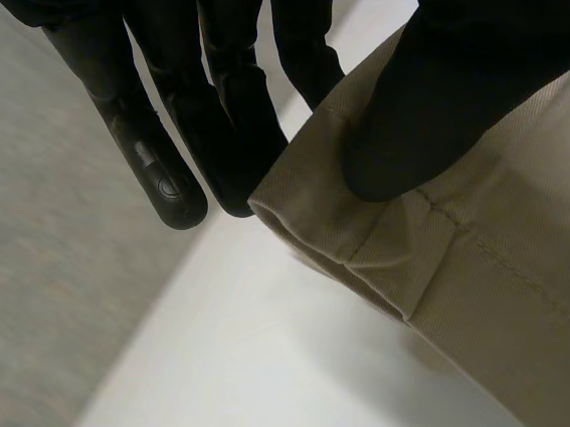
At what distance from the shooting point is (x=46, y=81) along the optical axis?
59.3 centimetres

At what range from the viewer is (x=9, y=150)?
57.8cm

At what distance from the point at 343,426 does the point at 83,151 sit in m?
0.545

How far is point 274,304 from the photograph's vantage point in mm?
490

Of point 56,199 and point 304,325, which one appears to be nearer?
point 304,325

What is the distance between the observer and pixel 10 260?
1.933 feet

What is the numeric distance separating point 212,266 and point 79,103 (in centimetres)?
32.9

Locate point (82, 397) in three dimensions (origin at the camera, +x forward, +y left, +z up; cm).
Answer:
(65.0, 33.8, -30.9)

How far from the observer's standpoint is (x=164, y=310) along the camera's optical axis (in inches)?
25.74

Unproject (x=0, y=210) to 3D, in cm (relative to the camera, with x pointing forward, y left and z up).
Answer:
(57.8, 42.0, 0.4)

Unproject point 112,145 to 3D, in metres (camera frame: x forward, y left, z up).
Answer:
(0.643, 0.281, 0.111)

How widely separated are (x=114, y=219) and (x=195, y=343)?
0.255 meters

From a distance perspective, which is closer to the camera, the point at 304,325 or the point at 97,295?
the point at 304,325

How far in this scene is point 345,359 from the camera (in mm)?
384

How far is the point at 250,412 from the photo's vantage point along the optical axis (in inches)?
16.61

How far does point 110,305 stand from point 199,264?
0.545 feet

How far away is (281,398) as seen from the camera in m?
0.407

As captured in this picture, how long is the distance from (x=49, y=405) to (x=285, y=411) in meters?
0.460

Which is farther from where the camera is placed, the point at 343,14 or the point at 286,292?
the point at 343,14

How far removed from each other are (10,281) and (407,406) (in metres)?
0.586

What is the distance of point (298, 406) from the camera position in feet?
1.280
